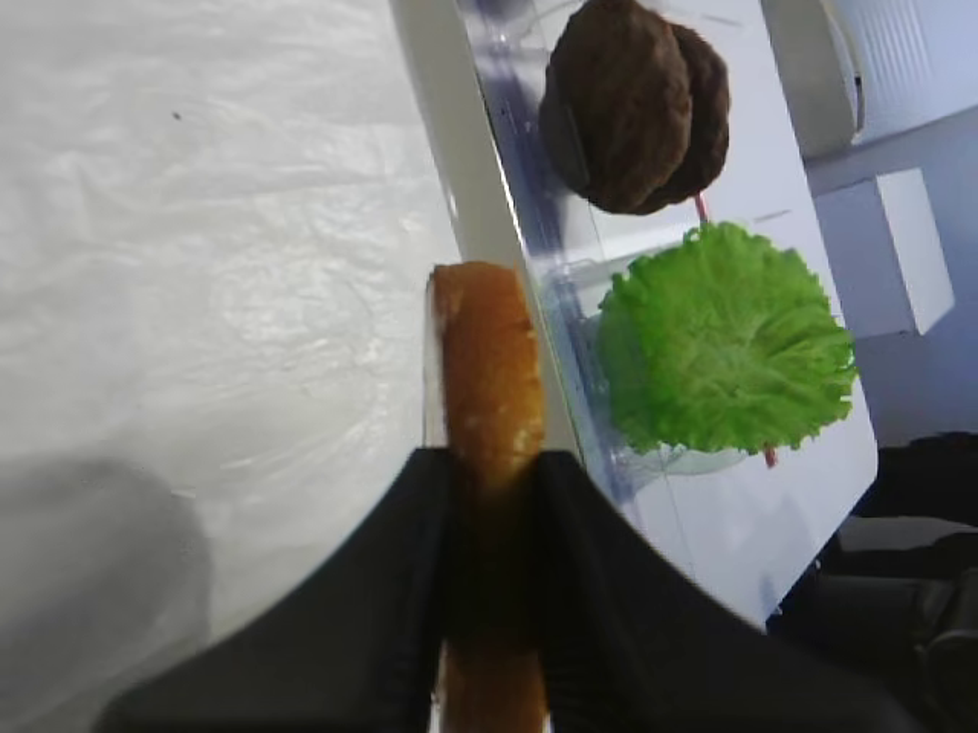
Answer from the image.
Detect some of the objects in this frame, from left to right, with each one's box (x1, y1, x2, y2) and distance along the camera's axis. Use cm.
- clear plastic container: [457, 0, 744, 528]; 38.1 cm
- brown meat patty: [539, 0, 692, 214]; 32.7 cm
- green lettuce: [597, 223, 856, 454]; 33.3 cm
- brown meat patty: [633, 24, 730, 214]; 32.8 cm
- white box: [816, 170, 955, 339]; 145.4 cm

